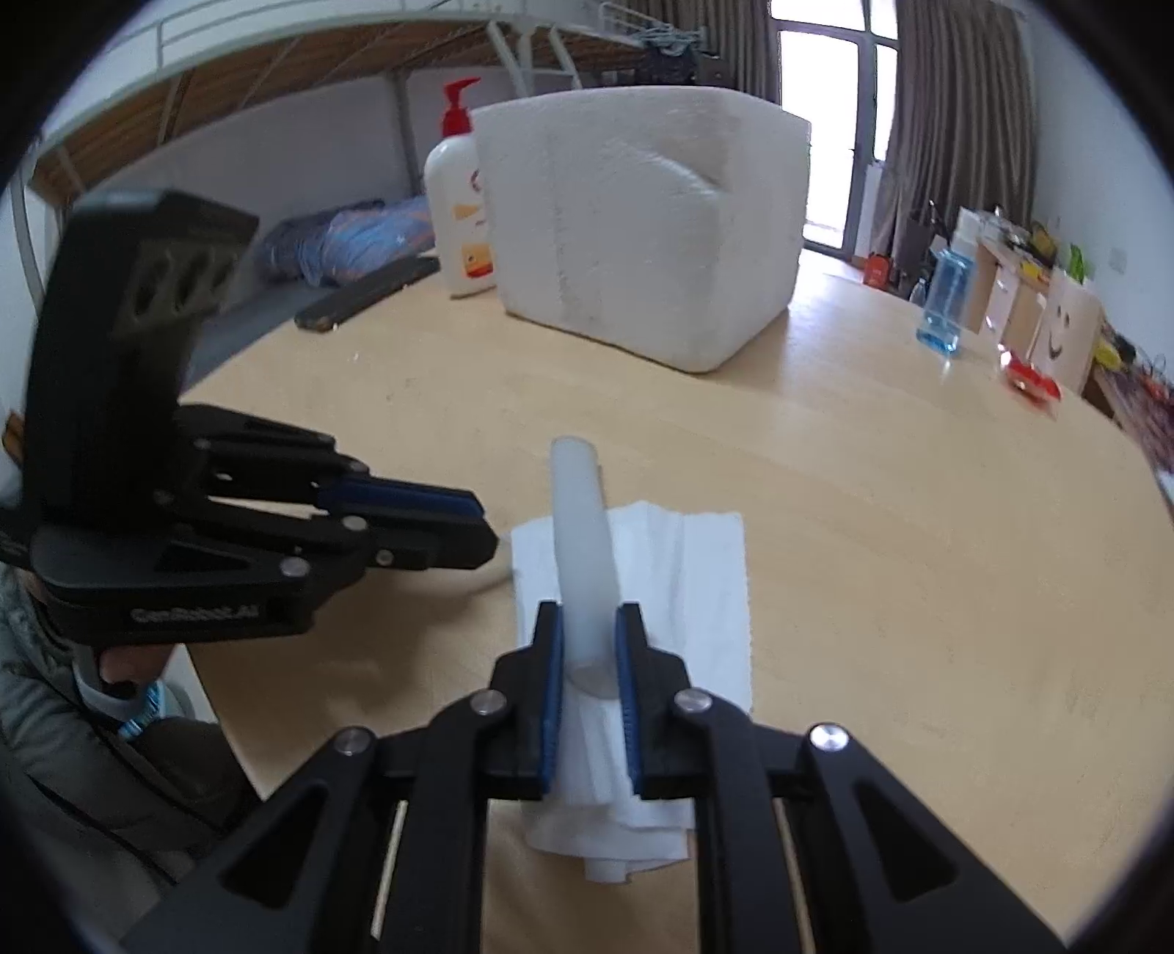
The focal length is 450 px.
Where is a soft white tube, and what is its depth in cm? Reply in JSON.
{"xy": [588, 584], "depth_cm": 13.7}
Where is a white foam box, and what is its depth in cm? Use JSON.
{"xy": [646, 213], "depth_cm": 19.3}
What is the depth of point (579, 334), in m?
0.28
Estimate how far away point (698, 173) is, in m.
0.16
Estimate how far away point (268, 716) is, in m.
0.12
